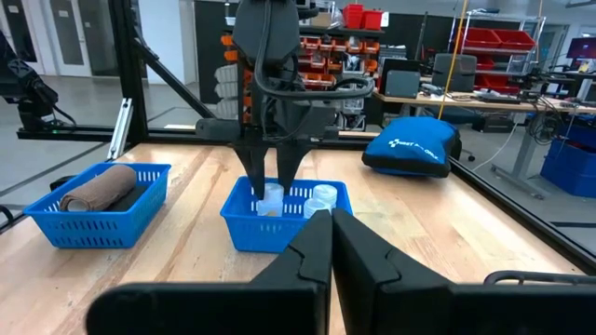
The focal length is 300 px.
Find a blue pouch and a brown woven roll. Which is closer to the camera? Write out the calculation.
Blue pouch: pixel (408, 152), depth ≈ 57.4 cm
Brown woven roll: pixel (100, 192), depth ≈ 35.2 cm
Comparison: 35.2 < 57.4
Closer to the camera: brown woven roll
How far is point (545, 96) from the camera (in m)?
2.617
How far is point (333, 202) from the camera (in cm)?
38.0
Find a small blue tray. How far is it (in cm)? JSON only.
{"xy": [262, 234], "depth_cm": 34.3}
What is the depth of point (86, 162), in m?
2.727
